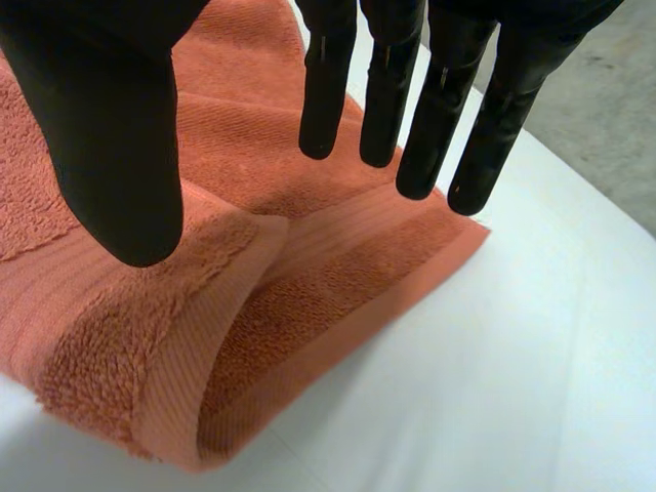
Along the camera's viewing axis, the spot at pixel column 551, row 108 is 20.6 inches out.
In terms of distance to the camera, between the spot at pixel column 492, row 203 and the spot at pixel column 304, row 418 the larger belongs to the spot at pixel column 492, row 203.
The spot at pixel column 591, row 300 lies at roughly 12.9 inches from the camera.
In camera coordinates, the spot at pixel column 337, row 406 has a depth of 6.6 inches.
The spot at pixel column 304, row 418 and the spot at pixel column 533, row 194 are 14.0 inches apart.
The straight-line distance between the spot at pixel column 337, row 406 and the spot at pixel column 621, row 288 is 13.5 inches.
